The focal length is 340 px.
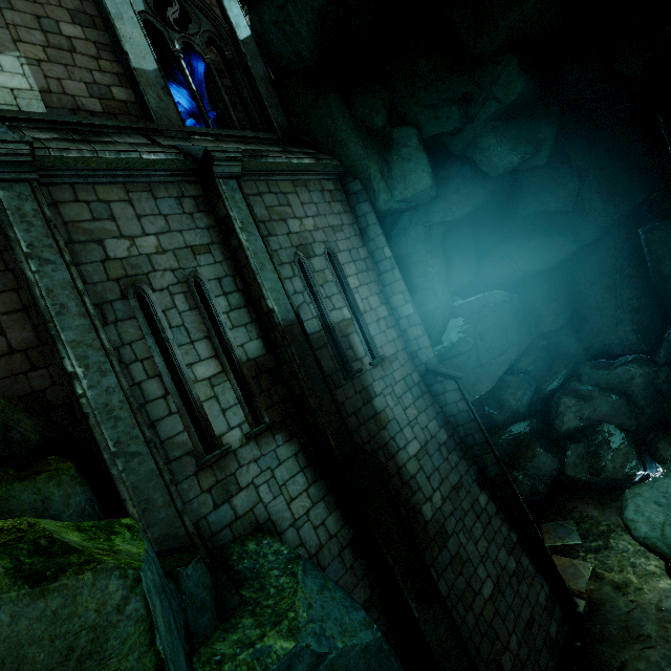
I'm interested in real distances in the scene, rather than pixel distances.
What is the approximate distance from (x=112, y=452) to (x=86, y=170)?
4.37 metres

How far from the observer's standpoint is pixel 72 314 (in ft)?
14.5

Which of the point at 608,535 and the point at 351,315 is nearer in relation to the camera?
the point at 351,315

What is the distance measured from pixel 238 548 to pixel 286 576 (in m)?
0.91

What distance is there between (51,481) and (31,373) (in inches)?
88.7

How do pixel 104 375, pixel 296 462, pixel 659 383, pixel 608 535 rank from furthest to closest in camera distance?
1. pixel 659 383
2. pixel 608 535
3. pixel 296 462
4. pixel 104 375

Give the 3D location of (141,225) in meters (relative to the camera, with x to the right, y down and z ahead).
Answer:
(-3.33, -1.88, 5.75)

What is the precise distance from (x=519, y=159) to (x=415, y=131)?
2798mm

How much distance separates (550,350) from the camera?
14.9m

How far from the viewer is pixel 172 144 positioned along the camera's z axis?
6656 mm

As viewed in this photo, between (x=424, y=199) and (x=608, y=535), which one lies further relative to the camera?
(x=608, y=535)

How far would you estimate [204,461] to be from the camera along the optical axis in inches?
212

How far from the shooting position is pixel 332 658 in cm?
383

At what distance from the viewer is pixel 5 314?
5.20 metres

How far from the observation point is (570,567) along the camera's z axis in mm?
10453

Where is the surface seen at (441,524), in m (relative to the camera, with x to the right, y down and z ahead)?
(2.48, 4.41, 7.81)

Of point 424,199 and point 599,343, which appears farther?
point 599,343

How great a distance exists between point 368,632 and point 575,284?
1416 cm

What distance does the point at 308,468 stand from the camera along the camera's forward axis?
21.3 ft

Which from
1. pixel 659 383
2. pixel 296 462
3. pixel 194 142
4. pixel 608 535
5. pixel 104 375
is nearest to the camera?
pixel 104 375

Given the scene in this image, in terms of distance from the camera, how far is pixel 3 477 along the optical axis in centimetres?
391

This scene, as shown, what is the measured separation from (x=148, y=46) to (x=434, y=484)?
39.0 feet

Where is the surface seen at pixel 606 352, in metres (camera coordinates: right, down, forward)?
(11.11, 0.71, 13.75)
